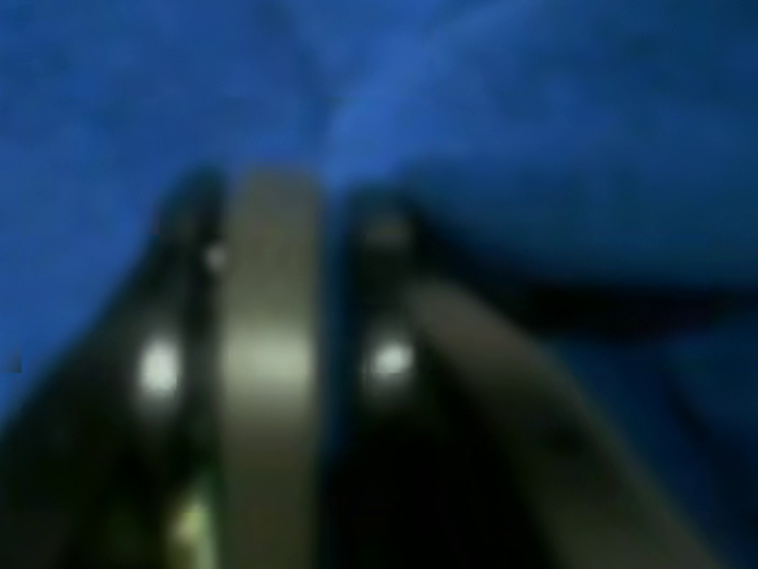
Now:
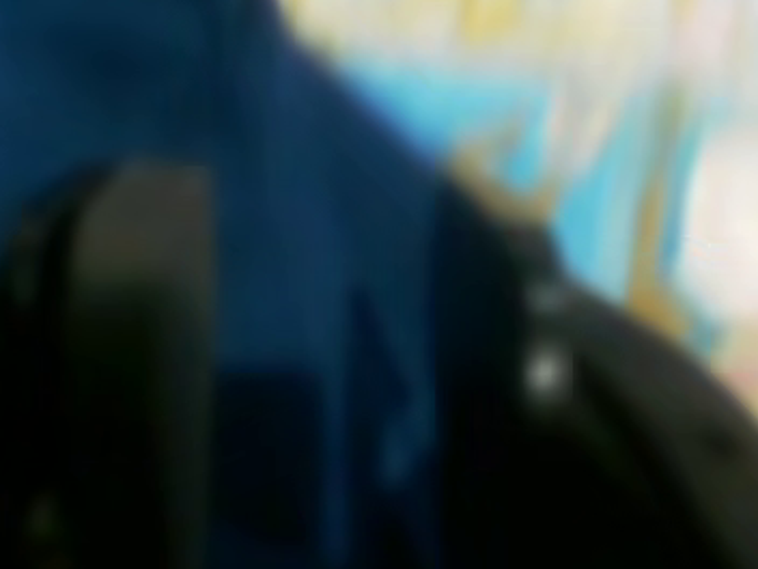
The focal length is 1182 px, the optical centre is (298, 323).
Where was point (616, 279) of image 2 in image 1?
out of view
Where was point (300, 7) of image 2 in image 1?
out of view
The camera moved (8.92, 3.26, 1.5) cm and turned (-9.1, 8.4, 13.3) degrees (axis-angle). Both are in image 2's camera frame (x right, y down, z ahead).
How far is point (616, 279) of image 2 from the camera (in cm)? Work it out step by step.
In image 1: out of view, so can't triangulate
Estimated depth ≈ 20.3 cm
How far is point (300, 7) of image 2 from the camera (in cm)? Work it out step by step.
In image 1: out of view, so can't triangulate
Estimated depth ≈ 19.4 cm
